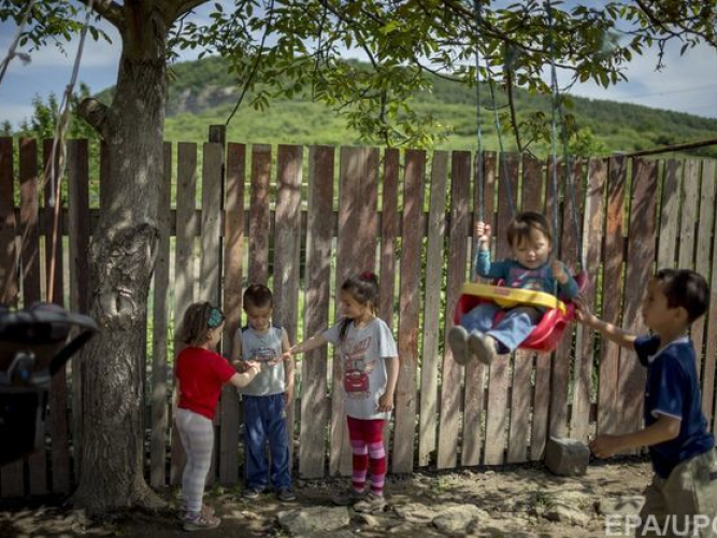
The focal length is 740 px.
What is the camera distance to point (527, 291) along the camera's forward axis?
3367 mm

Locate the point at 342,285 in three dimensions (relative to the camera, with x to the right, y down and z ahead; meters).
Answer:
(-0.10, 0.11, 4.75)

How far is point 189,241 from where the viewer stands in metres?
4.88

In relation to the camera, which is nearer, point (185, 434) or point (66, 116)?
point (66, 116)

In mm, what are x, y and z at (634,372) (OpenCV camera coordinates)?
(2154, 809, 5743)

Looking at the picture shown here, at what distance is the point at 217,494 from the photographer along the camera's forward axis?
5010mm

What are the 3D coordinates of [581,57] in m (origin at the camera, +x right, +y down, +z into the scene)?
(1.73, -1.65, 5.74)

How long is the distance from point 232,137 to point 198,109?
1256 inches

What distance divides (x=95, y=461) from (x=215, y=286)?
1.32 meters

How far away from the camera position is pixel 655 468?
3280mm

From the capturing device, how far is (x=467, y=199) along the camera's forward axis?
17.5 ft

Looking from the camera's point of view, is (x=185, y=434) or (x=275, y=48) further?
(x=275, y=48)

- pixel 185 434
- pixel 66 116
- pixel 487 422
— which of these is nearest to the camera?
pixel 66 116

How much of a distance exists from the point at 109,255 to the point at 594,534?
3.45 meters

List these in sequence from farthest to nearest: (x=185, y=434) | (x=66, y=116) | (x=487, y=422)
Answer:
(x=487, y=422)
(x=185, y=434)
(x=66, y=116)

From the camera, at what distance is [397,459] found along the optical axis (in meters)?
5.43

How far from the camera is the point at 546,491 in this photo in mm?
5218

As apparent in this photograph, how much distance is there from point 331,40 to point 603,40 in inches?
101

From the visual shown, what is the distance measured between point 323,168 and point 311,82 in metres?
2.24

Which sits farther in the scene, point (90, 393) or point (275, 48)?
point (275, 48)

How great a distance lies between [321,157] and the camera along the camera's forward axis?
5.02m

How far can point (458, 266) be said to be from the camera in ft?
17.5

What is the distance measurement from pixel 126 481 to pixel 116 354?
0.80 metres
